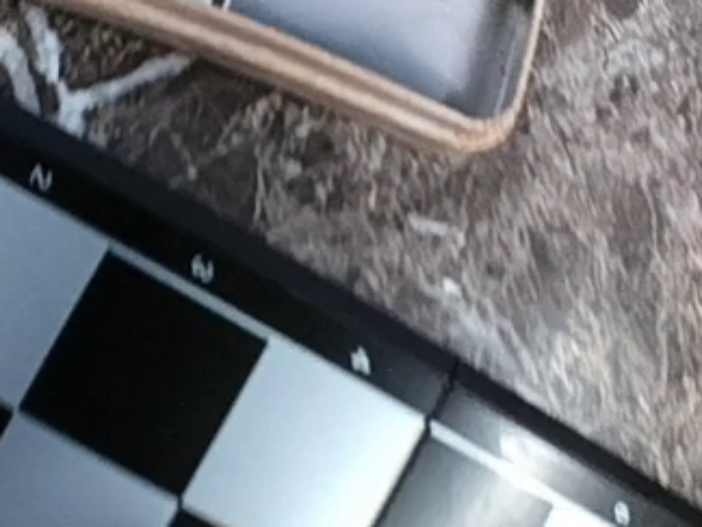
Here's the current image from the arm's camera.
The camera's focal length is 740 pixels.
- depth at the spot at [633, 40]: 175 mm
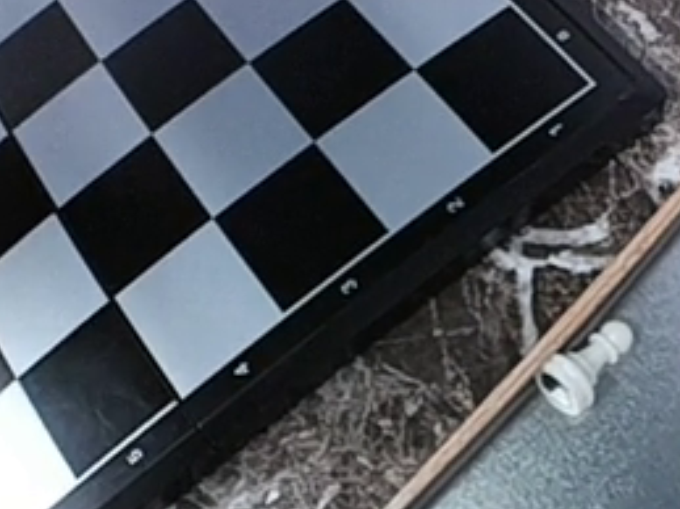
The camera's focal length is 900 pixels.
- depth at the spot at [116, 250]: 225 mm
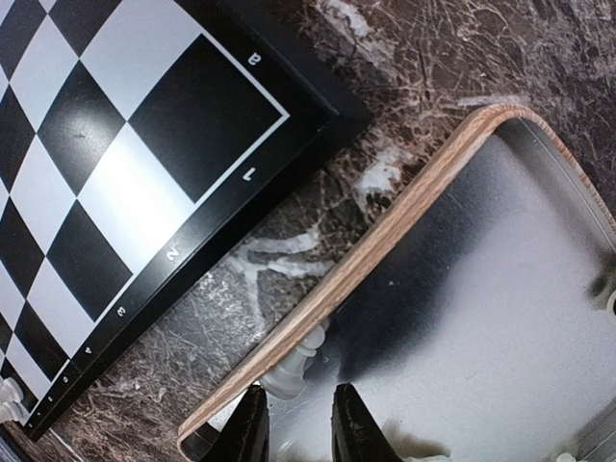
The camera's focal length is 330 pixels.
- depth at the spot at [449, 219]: 85 mm
